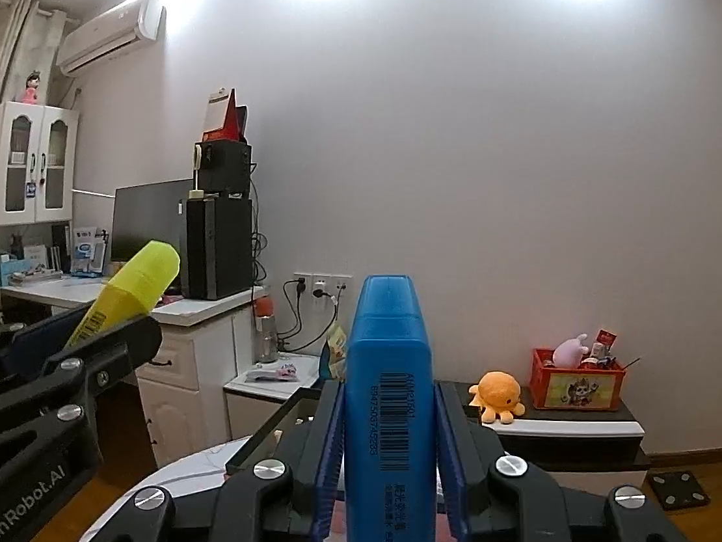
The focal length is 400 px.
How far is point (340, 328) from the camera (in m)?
1.58
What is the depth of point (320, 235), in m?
1.57
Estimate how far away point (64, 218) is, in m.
1.82
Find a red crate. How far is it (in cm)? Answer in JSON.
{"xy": [578, 382], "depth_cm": 125.0}
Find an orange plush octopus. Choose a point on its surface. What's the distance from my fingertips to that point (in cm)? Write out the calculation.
Where the fingertips would meet: pixel (389, 403), depth ~ 12.9 cm
Orange plush octopus: pixel (497, 394), depth ~ 122.9 cm
Ahead = object depth - fingertip depth = 122.9 - 12.9 = 110.0 cm
Right of the fingertips ~ 35.7 cm
Down from the fingertips ~ 29.0 cm
Distance = sqrt(ahead**2 + right**2 + down**2) = sqrt(110.0**2 + 35.7**2 + 29.0**2) = 119.2 cm
